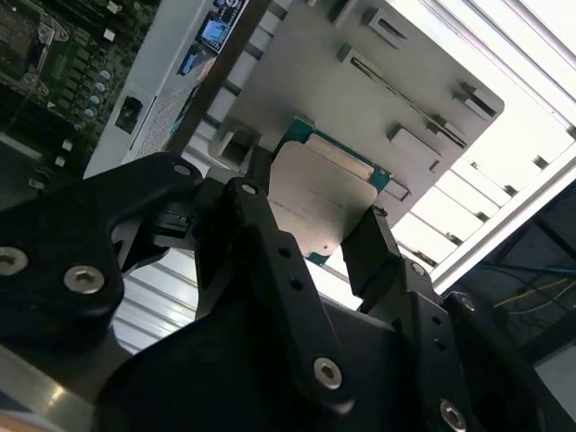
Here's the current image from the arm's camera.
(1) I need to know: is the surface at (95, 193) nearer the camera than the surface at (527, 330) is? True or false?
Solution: True.
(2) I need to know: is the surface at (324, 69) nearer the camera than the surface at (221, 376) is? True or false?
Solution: False.
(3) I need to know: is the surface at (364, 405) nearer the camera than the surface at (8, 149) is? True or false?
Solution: True.
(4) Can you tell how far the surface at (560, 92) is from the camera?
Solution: 0.345 m or so.
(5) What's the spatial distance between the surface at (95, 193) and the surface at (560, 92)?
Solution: 0.418 m
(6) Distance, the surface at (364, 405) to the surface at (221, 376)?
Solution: Around 0.027 m, point to point.
